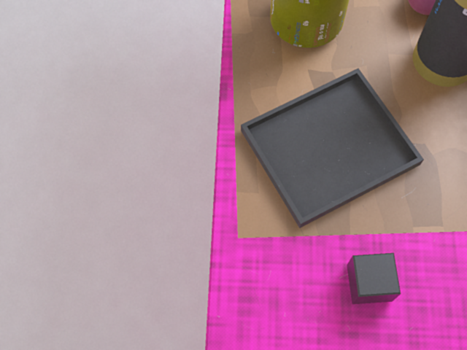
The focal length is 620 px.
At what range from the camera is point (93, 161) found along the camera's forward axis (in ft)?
4.199

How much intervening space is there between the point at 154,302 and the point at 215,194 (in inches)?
28.19

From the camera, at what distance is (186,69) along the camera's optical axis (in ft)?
4.466

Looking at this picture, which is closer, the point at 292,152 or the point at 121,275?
the point at 292,152

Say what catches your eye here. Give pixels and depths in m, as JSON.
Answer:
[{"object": "tray", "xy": [330, 146], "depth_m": 0.510}]

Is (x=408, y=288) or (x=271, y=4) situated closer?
(x=408, y=288)

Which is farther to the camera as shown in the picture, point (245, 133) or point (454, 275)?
point (245, 133)

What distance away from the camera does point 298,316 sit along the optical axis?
0.461m

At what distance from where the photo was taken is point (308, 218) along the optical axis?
1.569ft

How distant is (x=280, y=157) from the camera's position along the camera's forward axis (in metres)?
0.507

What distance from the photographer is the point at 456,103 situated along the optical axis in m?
0.527

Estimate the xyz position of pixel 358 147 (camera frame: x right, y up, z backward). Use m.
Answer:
(0.103, 0.022, -0.510)

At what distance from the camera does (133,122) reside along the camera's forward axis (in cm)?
131.3

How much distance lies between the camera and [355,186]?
49.7 centimetres

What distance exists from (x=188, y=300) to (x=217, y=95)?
17.38 inches

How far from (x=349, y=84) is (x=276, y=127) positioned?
0.075 m

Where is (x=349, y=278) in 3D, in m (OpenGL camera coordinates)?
(0.087, -0.077, -0.465)

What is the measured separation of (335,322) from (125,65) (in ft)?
3.357
